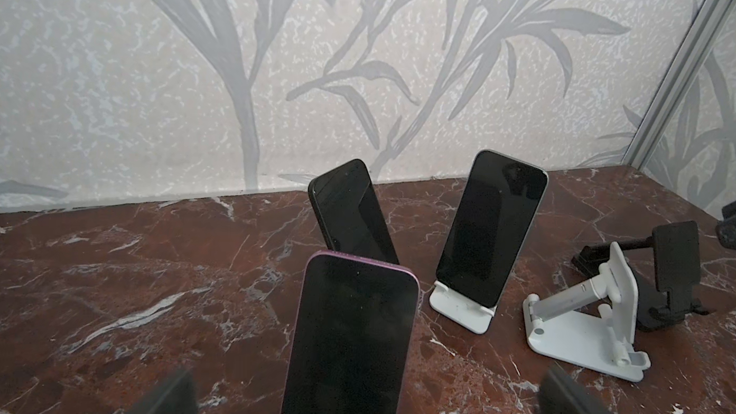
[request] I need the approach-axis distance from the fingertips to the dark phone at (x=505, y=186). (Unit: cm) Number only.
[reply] 25.1
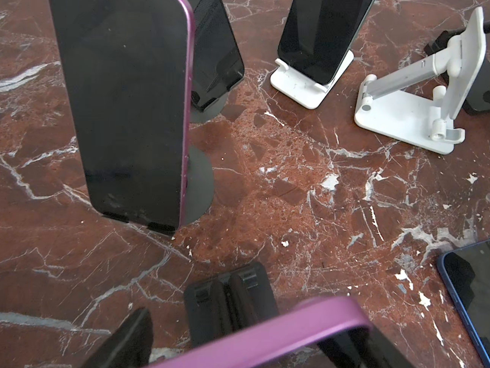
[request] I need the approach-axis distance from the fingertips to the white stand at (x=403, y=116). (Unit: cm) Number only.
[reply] 22.7
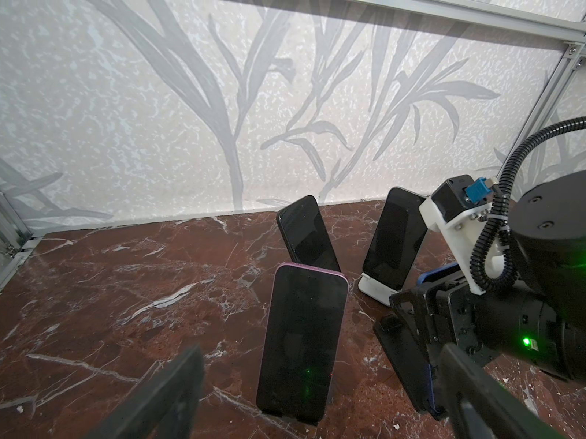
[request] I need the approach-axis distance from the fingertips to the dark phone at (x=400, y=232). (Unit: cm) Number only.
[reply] 26.3
